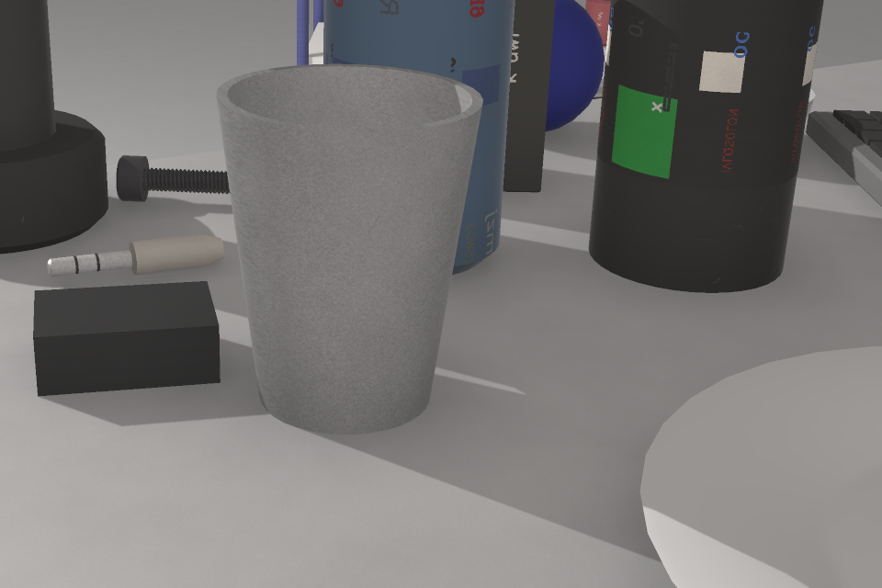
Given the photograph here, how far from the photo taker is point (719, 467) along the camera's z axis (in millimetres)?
359

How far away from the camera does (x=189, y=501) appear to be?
13.96 inches

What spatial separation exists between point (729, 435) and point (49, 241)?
272 mm

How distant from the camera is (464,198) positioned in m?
0.38

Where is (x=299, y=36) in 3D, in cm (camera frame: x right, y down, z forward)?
(-23.5, -42.9, 227.1)

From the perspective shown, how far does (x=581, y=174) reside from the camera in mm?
632

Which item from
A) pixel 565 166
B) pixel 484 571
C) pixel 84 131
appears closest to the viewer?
pixel 484 571

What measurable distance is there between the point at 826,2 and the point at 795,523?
5358mm

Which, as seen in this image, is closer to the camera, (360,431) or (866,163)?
(360,431)

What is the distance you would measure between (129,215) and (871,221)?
1.029ft

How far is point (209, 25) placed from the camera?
4.46 m

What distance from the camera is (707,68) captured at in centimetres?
47.2

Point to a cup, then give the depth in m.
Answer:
(346, 233), 0.360 m

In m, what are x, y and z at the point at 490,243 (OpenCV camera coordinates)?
(0.018, -0.019, 0.511)

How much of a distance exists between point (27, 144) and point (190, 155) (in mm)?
124

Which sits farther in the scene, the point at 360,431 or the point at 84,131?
the point at 84,131

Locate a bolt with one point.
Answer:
[146, 180]

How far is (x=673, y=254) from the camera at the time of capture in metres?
0.50

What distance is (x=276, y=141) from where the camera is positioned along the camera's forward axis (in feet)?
1.15
